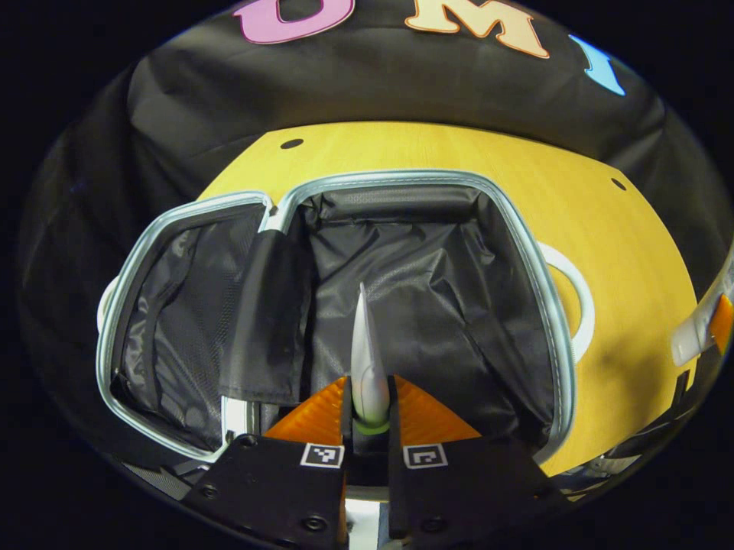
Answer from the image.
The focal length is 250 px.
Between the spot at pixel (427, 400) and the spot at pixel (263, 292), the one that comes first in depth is the spot at pixel (427, 400).
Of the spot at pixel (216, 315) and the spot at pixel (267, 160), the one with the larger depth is the spot at pixel (267, 160).
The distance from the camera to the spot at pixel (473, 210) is 25 cm.
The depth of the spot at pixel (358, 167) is 38 cm.
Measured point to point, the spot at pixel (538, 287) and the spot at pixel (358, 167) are 35 cm apart.
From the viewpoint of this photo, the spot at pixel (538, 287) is 15 cm away.
